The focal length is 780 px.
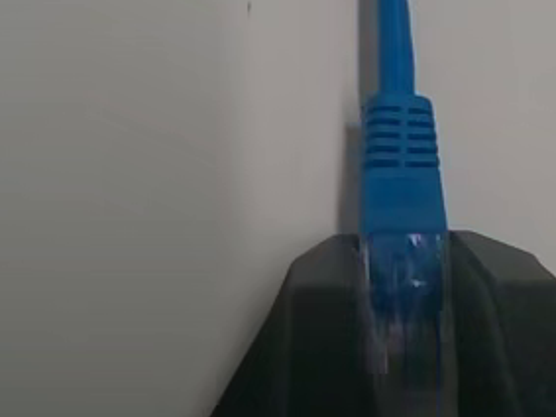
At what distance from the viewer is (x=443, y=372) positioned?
0.289 ft

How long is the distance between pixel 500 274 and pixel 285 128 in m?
0.040

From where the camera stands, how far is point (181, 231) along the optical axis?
10.2 cm

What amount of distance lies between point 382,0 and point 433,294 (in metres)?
0.045

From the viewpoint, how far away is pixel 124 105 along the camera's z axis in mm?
107

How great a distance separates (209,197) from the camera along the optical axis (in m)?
0.103

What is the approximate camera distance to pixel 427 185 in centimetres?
9.4

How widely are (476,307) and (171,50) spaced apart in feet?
0.194

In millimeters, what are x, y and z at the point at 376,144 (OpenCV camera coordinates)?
(12, -8, 97)

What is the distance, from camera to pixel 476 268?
79 mm

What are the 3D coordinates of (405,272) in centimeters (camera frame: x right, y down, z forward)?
(1.5, 0.7, 8.9)

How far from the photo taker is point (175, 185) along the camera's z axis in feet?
0.339

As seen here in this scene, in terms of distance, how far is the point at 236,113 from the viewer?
0.352 feet

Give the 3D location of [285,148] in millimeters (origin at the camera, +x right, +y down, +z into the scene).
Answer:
(1, -8, 106)

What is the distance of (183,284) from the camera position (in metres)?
0.099

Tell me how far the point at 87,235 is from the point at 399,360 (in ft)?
0.139
